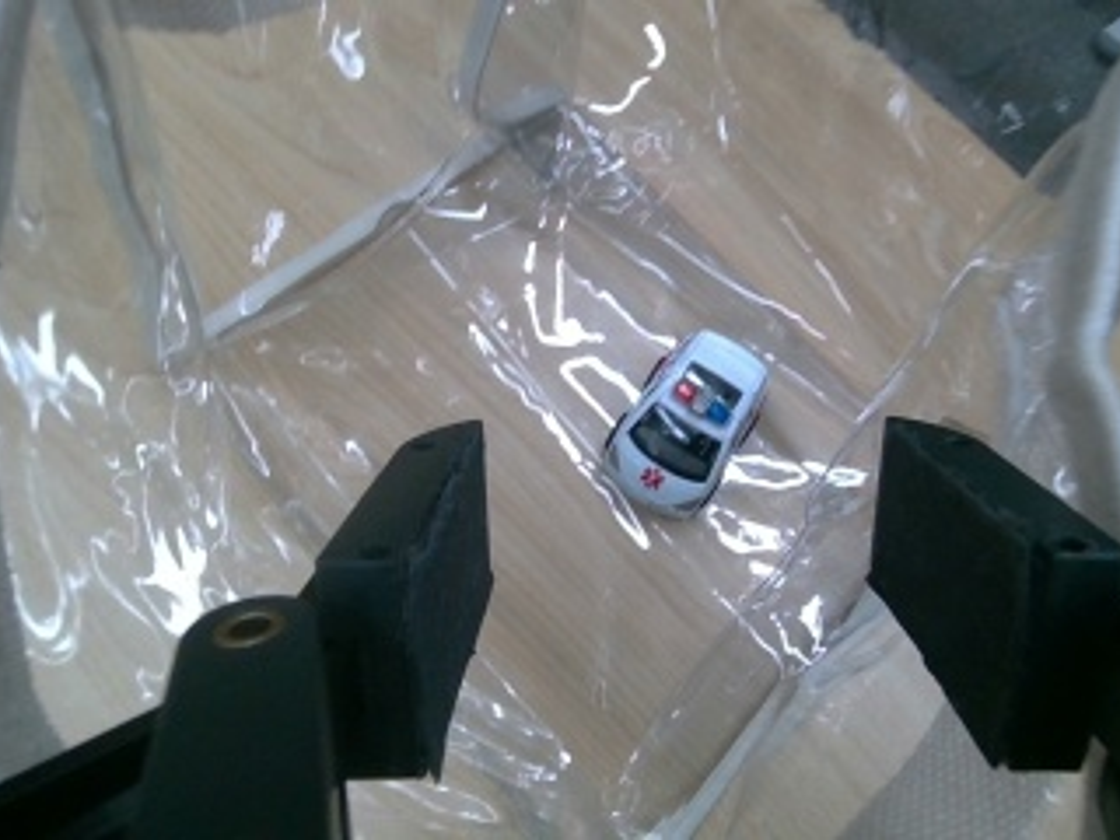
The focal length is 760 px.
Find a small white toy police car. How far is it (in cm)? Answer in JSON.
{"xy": [684, 425], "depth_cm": 25.3}
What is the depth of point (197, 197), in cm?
29.4
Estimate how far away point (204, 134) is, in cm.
30.4
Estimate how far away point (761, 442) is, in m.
0.294
